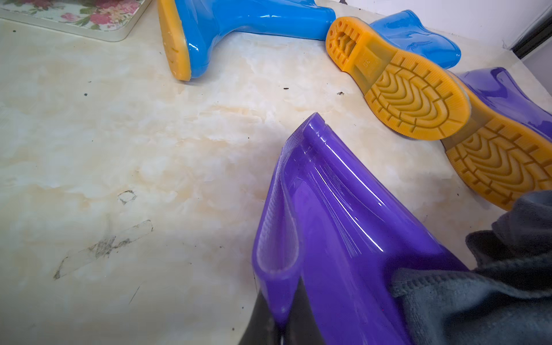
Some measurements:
In camera coordinates, the spot at (178, 115) has a depth of 23.1 cm.
Measured in 3D, the distance from the spot at (178, 115) to the spot at (440, 119) is 32.5 cm.
As for the spot at (65, 311) and the spot at (351, 140), the farther away is the spot at (351, 140).
From the camera's viewpoint, the closer of the spot at (440, 119) and the spot at (168, 257) is the spot at (168, 257).
The spot at (96, 62) sits 24.0 cm from the camera.
Along the camera's viewing axis, the spot at (168, 32) is 19.6 cm out.
Measured in 3D, the distance from the spot at (168, 257) to the spot at (96, 62) is 24.7 cm.
